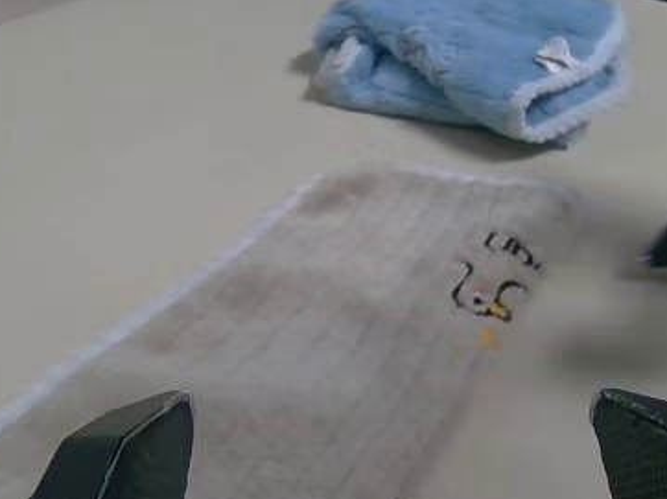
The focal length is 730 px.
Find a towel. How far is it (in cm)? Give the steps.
Position in the image: (476, 41)
Edge pixels: (325, 16), (626, 72)
Size in the image = √((626 − 325)² + (72 − 16)²) = 306 px
Physical size ≈ 16.3 cm
Depth = focal length × physical size ÷ size in the image = 730 × 16.3 ÷ 306 = 38.9 cm
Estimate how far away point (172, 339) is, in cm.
22.4
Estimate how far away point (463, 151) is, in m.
0.345
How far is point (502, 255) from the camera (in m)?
0.270
